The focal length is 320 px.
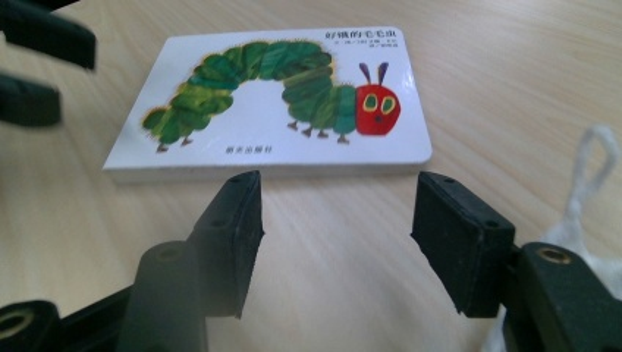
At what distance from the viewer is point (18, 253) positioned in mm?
166

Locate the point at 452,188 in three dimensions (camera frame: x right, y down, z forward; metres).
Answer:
(0.039, 0.003, 0.088)

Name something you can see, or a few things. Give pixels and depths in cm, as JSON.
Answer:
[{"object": "book", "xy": [272, 103], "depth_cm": 19.2}]

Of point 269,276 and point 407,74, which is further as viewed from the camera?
point 407,74

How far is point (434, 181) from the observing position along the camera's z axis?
0.303 ft

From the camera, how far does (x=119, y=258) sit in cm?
15.8

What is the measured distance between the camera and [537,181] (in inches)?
6.32

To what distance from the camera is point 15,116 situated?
0.131 metres

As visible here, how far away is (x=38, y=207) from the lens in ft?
0.597

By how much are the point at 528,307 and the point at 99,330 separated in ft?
0.274

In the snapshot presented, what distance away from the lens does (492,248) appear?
0.070m

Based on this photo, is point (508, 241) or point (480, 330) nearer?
point (508, 241)

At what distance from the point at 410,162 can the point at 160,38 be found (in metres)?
0.241

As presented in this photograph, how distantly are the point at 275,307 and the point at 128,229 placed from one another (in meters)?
0.091

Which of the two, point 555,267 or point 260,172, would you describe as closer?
point 555,267

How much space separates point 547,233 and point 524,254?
101 millimetres

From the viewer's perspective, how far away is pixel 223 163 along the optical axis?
0.169 m

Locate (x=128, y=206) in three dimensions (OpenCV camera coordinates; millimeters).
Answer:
(-101, 16, 176)
